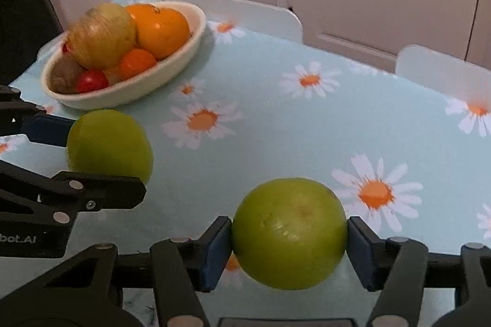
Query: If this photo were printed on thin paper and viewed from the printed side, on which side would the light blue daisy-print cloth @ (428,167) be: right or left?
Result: right
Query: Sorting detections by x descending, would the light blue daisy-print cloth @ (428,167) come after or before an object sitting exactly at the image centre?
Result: before
